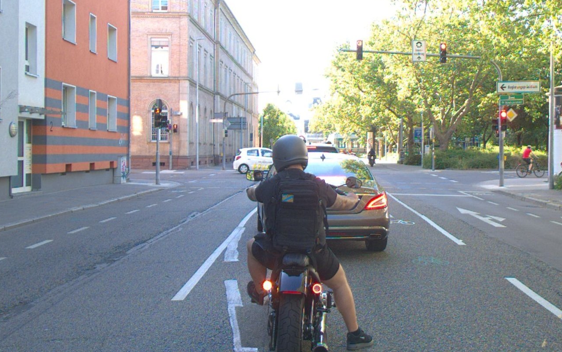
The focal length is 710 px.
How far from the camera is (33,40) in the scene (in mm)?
21723

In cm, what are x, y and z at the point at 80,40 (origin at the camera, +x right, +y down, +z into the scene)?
(-704, -455, 2523)

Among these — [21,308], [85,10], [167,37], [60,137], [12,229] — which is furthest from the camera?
[167,37]

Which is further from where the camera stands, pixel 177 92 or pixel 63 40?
pixel 177 92

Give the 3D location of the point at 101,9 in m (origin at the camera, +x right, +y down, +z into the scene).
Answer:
(-6.92, -6.10, 27.54)

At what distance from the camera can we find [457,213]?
17102mm

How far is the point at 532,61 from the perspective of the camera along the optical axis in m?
49.6

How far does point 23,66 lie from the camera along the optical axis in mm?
20644

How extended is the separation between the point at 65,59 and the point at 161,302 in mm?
18136

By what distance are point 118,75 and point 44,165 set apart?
27.6 feet

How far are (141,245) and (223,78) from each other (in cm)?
5325

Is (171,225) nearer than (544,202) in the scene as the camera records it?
Yes

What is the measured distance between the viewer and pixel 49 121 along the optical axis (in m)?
22.5

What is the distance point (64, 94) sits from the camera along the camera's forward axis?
81.7 feet

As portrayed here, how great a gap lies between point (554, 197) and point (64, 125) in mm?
16315

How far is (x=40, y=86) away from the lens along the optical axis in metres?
22.0

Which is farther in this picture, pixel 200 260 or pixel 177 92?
pixel 177 92

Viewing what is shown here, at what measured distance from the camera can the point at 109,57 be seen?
28.7 meters

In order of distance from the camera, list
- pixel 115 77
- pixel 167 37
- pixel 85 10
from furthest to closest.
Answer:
pixel 167 37, pixel 115 77, pixel 85 10

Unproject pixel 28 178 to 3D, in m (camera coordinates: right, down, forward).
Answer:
(-7.66, 0.06, 22.08)

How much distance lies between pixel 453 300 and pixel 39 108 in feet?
57.3

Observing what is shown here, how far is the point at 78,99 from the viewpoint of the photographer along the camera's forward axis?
82.7 ft

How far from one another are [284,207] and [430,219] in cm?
1092
